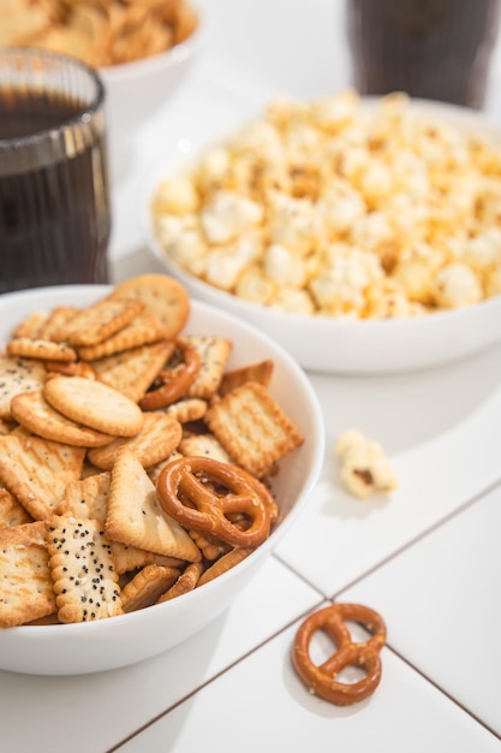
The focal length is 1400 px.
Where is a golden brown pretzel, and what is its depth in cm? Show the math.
Location: (214, 499)
Edge pixels: (160, 474), (269, 526)
Size in pixels = √((269 - 160)² + (526 - 474)²) = 121 px
Real size ≈ 4.8 cm
Depth = focal length × real size / size in pixels = 1400 × 4.8 / 121 = 55.5 cm
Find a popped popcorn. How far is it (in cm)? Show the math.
Location: (363, 466)
Edge pixels: (343, 434), (381, 492)
Size in pixels = √((381 - 343)² + (492 - 434)²) = 69 px
Real size ≈ 3.2 cm
Depth = focal length × real size / size in pixels = 1400 × 3.2 / 69 = 64.9 cm
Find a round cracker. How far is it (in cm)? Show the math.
Location: (53, 422)
Edge pixels: (11, 402), (105, 444)
Size in pixels = √((105 - 11)² + (444 - 402)²) = 103 px
Real size ≈ 4.2 cm
Depth = focal length × real size / size in pixels = 1400 × 4.2 / 103 = 57.1 cm
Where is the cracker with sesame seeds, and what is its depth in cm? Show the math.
Location: (82, 570)
Edge pixels: (67, 515), (95, 618)
Size in pixels = √((95 - 67)² + (618 - 515)²) = 107 px
Real size ≈ 4.1 cm
Depth = focal length × real size / size in pixels = 1400 × 4.1 / 107 = 53.6 cm
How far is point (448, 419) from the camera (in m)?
0.704
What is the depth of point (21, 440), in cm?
58.2
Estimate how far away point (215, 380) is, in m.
0.635
